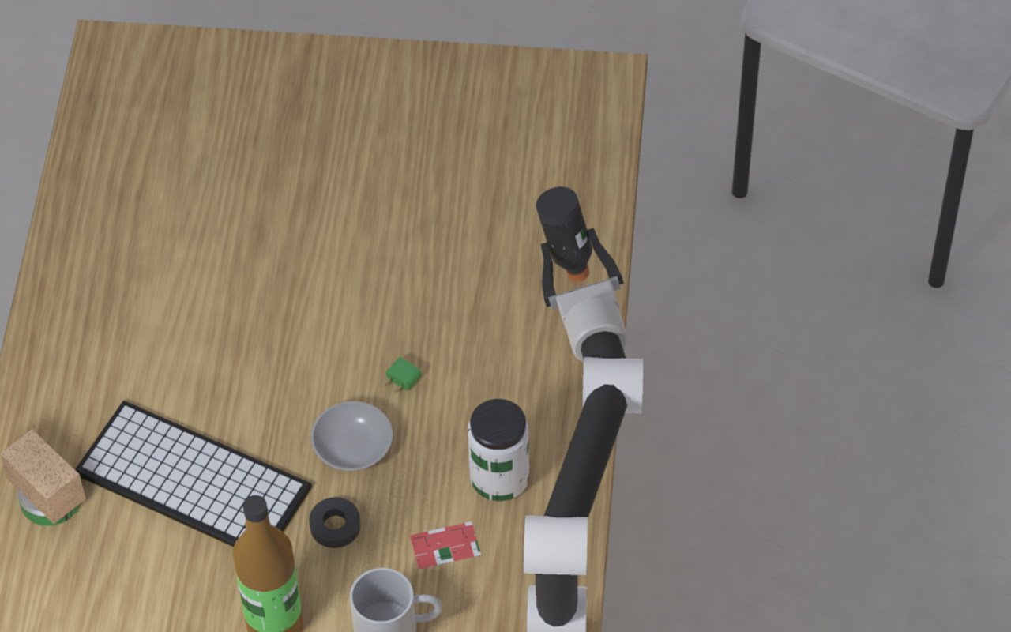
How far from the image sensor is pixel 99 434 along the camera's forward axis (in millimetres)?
3918

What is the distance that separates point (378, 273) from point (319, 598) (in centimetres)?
53.5

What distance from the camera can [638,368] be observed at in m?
3.544

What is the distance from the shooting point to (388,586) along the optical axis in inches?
147.07

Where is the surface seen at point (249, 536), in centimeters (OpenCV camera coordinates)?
(-31.9, 27.5, 355.2)

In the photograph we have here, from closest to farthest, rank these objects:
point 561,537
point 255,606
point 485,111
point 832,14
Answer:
point 561,537
point 255,606
point 485,111
point 832,14

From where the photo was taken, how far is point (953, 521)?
4.580 m

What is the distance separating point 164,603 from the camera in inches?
148.81

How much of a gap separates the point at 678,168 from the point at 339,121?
0.936 meters

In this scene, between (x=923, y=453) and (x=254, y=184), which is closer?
(x=254, y=184)

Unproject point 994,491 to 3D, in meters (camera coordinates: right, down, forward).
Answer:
(0.793, 0.285, 4.611)

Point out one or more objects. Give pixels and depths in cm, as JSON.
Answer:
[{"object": "bowl", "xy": [351, 435], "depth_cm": 392.1}, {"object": "mug", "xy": [387, 603], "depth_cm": 377.0}]

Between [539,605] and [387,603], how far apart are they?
297 millimetres

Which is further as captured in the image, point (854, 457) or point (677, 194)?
point (677, 194)

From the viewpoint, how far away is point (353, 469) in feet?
12.662

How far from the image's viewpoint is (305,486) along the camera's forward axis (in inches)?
152.12

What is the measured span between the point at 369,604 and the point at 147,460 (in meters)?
0.382

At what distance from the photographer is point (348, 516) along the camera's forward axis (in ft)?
12.565
